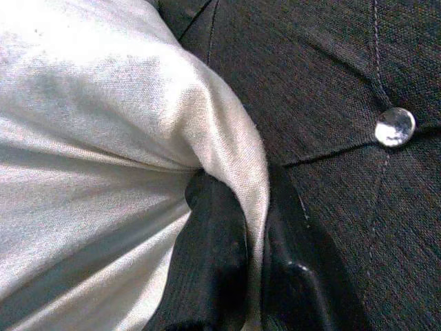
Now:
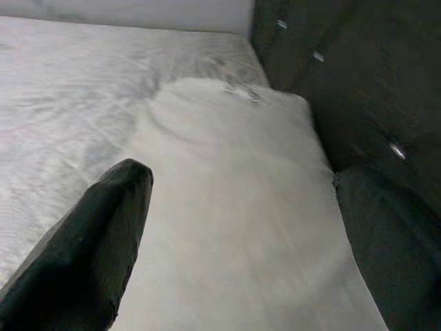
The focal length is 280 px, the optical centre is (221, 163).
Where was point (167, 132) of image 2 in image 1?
out of view
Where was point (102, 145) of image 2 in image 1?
out of view
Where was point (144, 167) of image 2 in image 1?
on the gripper
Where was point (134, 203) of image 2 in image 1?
on the gripper
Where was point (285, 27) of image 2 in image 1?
out of view
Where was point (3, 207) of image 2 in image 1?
out of view
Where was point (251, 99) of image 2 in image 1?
out of view
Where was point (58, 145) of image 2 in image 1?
out of view
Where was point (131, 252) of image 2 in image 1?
on the gripper
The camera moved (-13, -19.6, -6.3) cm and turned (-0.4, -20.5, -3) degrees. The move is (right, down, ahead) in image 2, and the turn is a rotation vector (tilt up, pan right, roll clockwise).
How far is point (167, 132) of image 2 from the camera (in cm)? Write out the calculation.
Match in image 1: out of view, so can't triangulate
Depth ≈ 38.5 cm
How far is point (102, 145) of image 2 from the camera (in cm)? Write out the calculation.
Match in image 1: out of view, so can't triangulate
Depth ≈ 59.2 cm
